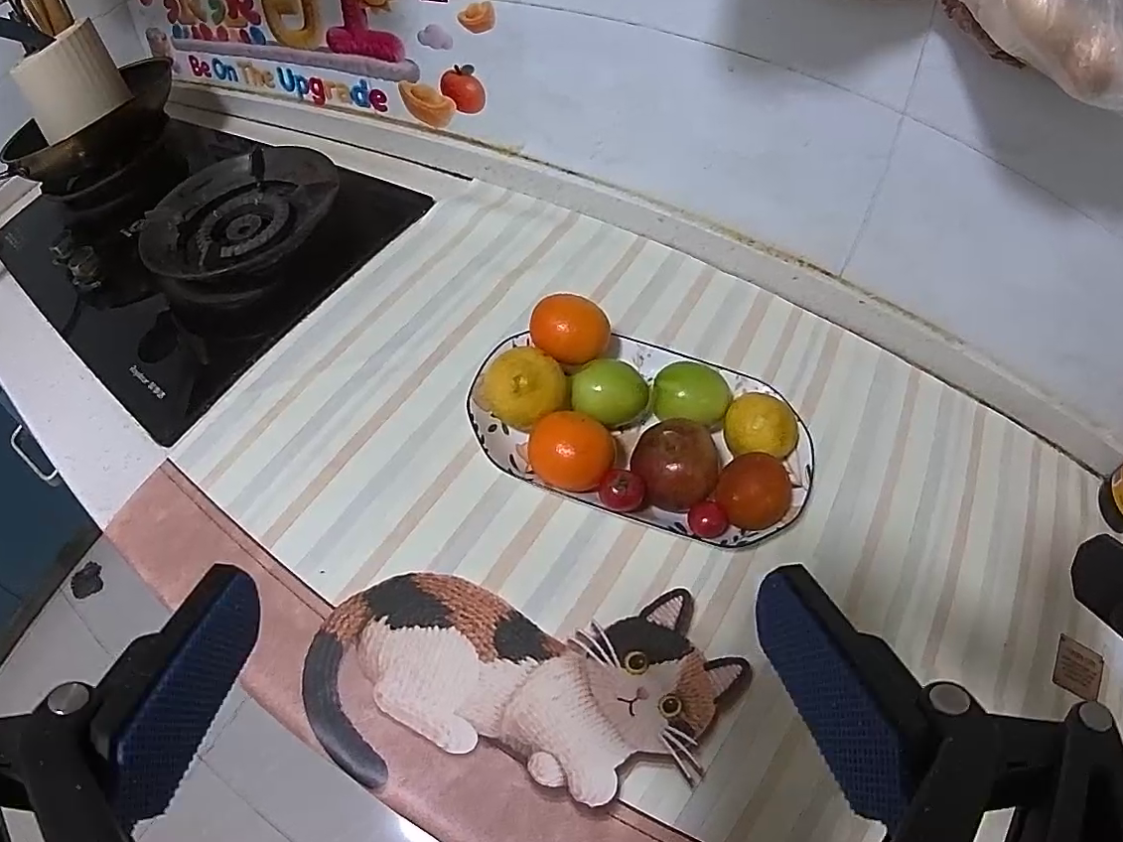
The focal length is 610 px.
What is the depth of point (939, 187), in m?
0.40
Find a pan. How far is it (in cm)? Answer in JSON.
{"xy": [128, 126], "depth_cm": 67.9}
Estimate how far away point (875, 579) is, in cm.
39.5
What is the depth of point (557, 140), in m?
0.61
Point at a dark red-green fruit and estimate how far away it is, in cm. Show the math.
Pixel: (674, 458)
Opposite edges: (655, 425), (698, 501)
Apparent span = √((698 − 655)² + (501 − 425)²) = 87 px
Physical span ≈ 6.1 cm
Distance from the camera = focal length × physical span ÷ apparent span = 610 × 6.1 ÷ 87 = 42.8 cm
